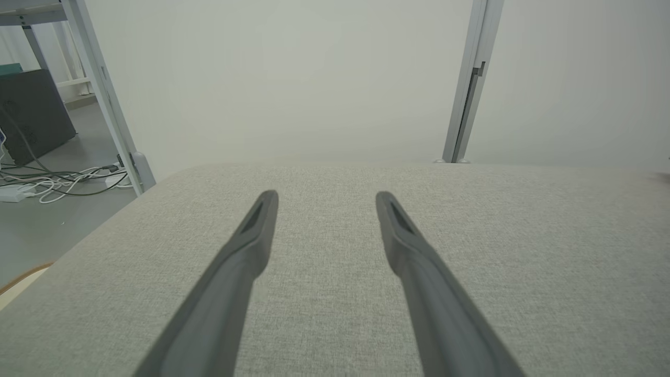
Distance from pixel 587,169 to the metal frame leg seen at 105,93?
About 1268 mm.
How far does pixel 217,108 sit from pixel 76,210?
About 854 mm.
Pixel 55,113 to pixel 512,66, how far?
About 2516 mm.
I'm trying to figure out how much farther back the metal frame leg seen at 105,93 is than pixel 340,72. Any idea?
About 144 mm.
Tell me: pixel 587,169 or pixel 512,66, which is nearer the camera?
Pixel 587,169.
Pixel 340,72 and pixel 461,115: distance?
About 352 mm.
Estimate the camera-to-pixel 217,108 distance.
About 761 mm.
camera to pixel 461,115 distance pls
About 707 mm.
